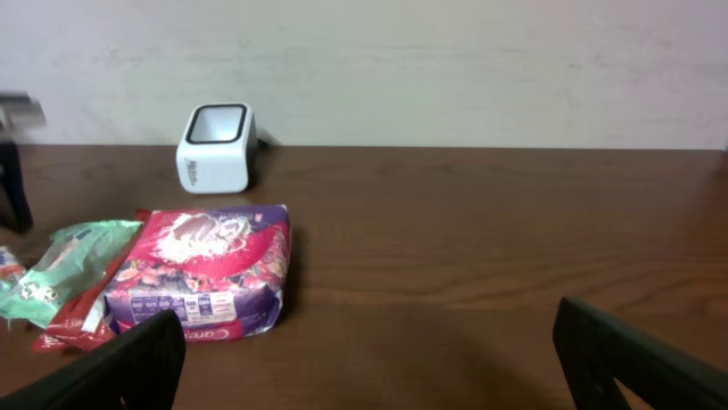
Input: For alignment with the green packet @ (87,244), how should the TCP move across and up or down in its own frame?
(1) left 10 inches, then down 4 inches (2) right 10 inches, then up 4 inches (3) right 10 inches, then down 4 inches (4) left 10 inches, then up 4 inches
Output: 1
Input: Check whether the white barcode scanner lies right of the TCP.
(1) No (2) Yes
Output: 1
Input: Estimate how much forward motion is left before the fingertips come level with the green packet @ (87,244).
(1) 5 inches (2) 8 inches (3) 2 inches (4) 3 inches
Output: 2
